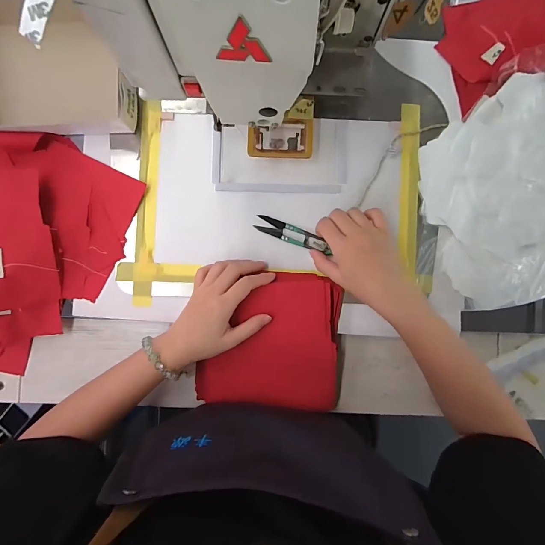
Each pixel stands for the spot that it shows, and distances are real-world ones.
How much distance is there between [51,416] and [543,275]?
0.58m

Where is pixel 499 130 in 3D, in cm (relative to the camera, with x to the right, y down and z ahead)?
(28.4, -17.8, 40.1)

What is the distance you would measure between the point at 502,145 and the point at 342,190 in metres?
0.20

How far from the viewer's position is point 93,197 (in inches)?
16.31

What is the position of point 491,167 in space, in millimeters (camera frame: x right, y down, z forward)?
(275, -132, 403)

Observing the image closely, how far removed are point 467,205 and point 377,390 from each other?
0.867 ft

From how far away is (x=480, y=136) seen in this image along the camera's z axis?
15.96 inches

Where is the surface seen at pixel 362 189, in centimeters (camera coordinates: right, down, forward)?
(11.6, -10.8, 41.5)

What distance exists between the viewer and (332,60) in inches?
15.23

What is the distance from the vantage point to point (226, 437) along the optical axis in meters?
0.32

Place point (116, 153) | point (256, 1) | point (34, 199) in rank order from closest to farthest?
point (256, 1) → point (34, 199) → point (116, 153)

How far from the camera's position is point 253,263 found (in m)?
0.39

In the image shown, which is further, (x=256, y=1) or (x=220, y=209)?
(x=220, y=209)

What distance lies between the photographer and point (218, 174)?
41.7 cm

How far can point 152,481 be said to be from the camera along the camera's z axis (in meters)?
0.26

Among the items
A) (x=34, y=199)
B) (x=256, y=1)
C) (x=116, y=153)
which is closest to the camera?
(x=256, y=1)

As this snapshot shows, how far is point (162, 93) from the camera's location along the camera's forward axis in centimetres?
29.2

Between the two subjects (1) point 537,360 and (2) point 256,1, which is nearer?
(2) point 256,1

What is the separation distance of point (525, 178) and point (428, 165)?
11.5 centimetres

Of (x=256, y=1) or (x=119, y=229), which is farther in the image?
(x=119, y=229)

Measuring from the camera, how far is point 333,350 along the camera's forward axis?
390 millimetres

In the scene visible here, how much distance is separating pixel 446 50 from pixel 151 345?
53.2 cm

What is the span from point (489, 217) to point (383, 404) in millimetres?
272
